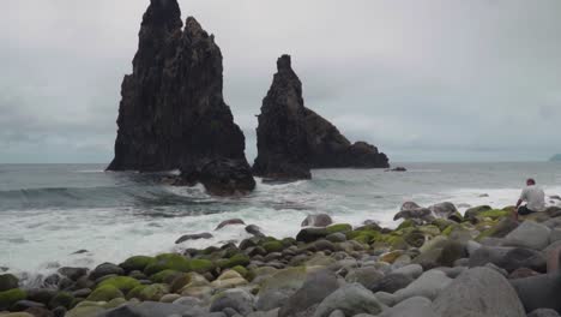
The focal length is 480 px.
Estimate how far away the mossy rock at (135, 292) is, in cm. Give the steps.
Edges: (125, 297), (147, 285)
Real span ≈ 40.1 cm
Span in pixels = √((147 - 125)² + (297 - 285)²) = 25 px
Distance = focal length · real span / span in pixels = 480 · 40.1 / 25 = 769.9 cm
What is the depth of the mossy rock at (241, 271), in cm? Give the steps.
Edges: (233, 266), (246, 276)
Real span ≈ 30.8 cm
Span in pixels = √((246 - 233)² + (276 - 266)²) = 16 px
Distance = focal length · real span / span in pixels = 480 · 30.8 / 16 = 924.0 cm
